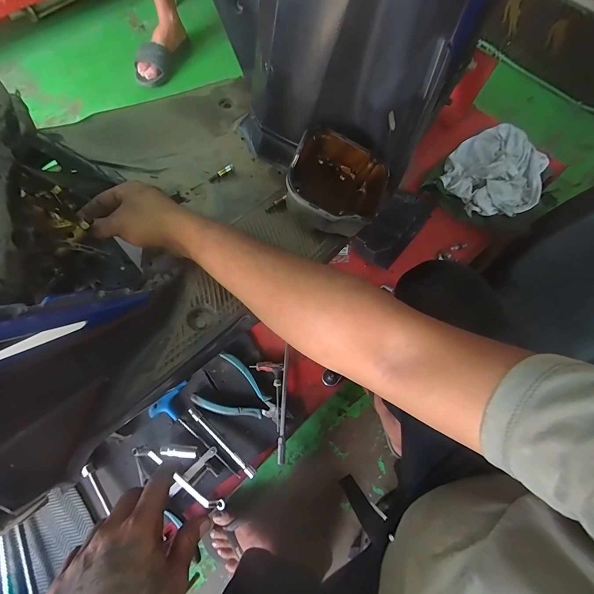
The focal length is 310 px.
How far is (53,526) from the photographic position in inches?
20.83

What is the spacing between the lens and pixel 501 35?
1164 mm

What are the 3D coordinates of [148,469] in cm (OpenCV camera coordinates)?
(-26.5, 30.8, 55.6)

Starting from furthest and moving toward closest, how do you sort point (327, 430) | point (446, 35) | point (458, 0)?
point (327, 430), point (446, 35), point (458, 0)

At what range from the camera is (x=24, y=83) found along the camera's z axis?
1197 millimetres

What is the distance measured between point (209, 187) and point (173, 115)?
16.0 centimetres

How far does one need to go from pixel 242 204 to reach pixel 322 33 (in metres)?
0.211

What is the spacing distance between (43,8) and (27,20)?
11.0 cm

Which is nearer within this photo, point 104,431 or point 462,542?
point 104,431

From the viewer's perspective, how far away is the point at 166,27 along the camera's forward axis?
1078 mm

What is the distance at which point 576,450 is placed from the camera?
163 mm

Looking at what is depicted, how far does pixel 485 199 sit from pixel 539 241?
509 millimetres

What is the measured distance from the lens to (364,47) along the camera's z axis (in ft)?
1.159

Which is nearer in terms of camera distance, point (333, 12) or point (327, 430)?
point (333, 12)

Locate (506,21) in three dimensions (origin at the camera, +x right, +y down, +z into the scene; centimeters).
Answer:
(77.5, -101.9, 114.9)

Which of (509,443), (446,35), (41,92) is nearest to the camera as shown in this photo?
(509,443)

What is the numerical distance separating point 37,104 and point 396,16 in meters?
1.395

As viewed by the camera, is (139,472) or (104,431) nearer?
(104,431)

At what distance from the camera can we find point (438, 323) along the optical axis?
10.18 inches

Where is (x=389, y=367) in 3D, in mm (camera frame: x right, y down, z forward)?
(78, 60, 263)

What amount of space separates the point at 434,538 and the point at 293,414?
31.0cm

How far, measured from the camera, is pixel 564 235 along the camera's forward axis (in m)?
0.956

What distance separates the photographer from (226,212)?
423mm
